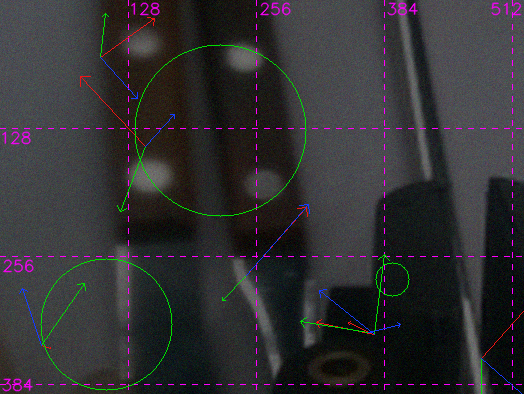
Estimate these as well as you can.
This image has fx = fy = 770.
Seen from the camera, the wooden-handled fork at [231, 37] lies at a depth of 15 centimetres.
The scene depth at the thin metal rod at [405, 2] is 17 centimetres.
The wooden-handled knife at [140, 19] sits 15 centimetres from the camera.
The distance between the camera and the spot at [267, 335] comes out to 13 centimetres.
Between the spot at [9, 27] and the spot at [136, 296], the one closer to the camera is the spot at [136, 296].
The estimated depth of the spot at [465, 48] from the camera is 16 centimetres.
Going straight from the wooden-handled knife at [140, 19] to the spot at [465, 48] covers 7 centimetres.
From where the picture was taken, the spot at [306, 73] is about 16 centimetres away.
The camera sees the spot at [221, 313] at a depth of 13 centimetres.
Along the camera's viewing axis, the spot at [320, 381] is 7 centimetres out.
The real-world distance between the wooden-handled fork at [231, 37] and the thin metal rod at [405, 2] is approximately 4 centimetres.
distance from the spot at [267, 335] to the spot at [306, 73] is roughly 6 centimetres
